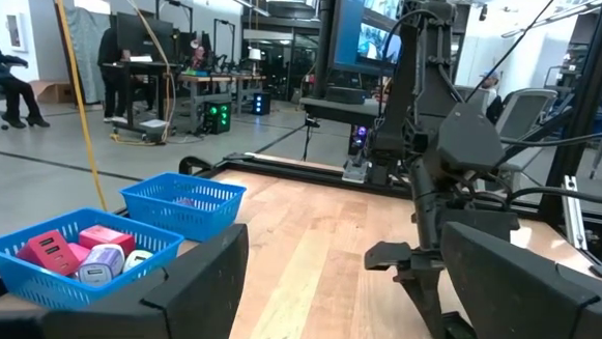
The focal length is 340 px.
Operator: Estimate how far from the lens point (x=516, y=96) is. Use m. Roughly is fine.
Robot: About 1.6 meters.
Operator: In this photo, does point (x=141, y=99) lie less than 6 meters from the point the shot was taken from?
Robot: Yes
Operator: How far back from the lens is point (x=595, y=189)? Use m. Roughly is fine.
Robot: About 3.3 meters from the camera.
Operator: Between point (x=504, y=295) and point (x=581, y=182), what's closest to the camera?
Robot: Point (x=504, y=295) is closer.
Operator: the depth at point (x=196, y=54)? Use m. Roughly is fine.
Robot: It's roughly 4.3 meters from the lens.
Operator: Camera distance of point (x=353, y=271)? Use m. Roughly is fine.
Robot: I'd estimate 0.4 meters.
